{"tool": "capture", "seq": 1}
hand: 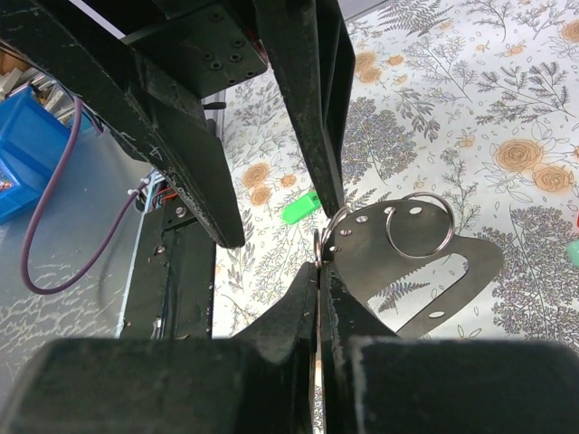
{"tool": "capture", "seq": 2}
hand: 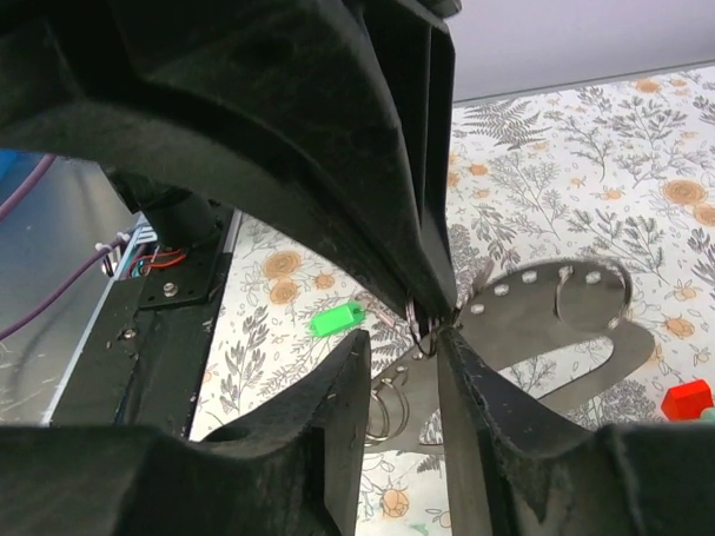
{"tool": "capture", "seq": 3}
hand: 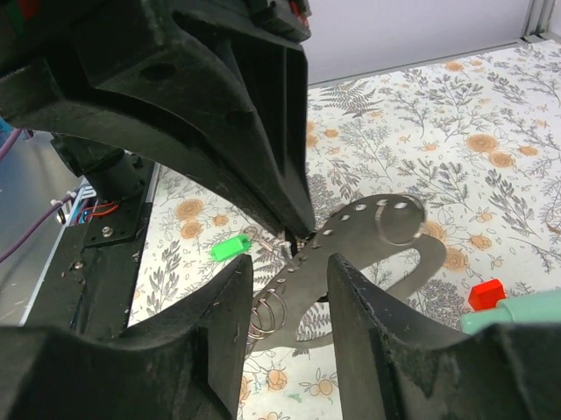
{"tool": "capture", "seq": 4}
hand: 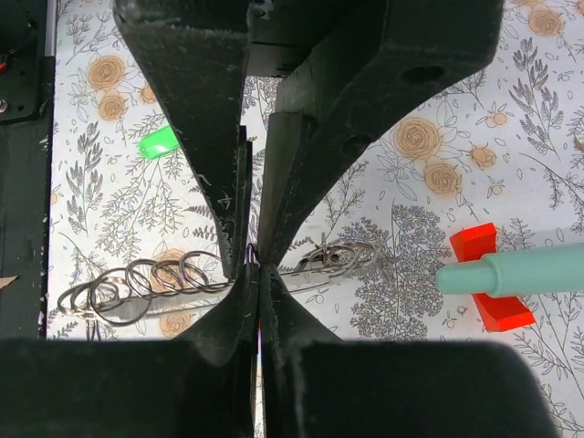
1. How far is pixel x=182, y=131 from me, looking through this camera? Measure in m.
about 0.093 m
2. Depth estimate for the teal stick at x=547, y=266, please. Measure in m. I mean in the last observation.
about 0.282 m
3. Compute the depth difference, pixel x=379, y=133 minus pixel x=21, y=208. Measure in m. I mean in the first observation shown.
about -0.290 m
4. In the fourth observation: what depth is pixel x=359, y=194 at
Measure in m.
about 0.337 m
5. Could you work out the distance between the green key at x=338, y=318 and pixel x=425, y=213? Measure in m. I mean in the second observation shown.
about 0.311 m
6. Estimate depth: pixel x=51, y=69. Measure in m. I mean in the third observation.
about 0.084 m
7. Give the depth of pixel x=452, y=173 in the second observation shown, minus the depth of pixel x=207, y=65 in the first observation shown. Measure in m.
0.394 m
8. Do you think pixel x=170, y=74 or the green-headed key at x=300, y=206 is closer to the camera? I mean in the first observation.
pixel x=170, y=74
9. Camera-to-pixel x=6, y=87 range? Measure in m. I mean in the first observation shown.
about 1.244 m
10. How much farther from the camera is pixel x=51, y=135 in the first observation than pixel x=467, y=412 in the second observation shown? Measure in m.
0.720 m
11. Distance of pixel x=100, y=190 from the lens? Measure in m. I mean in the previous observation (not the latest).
about 0.528 m
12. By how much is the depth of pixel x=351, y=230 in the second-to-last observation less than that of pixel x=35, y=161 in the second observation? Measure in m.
0.632 m
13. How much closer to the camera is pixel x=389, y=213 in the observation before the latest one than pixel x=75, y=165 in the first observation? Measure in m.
0.624 m
